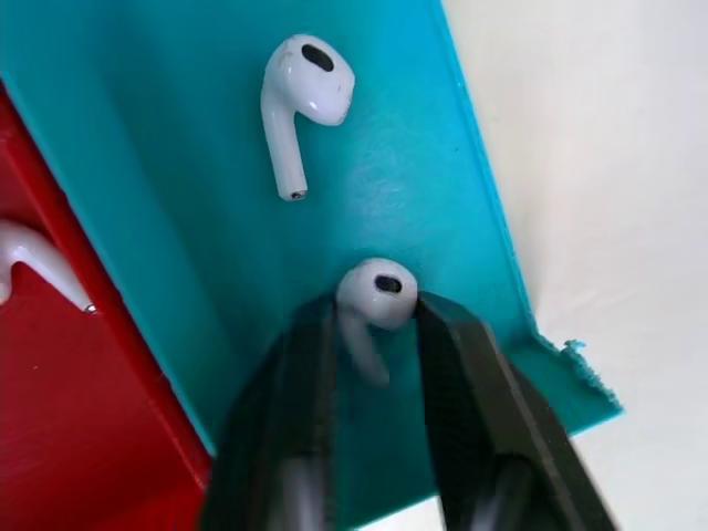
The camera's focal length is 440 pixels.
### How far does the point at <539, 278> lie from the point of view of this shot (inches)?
Around 4.4 inches.

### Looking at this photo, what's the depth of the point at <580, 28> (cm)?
Around 9.6 centimetres.

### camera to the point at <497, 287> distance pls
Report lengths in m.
Around 0.108 metres.

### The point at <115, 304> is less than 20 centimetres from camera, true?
Yes.

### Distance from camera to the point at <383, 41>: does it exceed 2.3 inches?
Yes.

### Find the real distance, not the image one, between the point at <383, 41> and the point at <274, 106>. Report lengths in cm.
Around 2.8 centimetres.

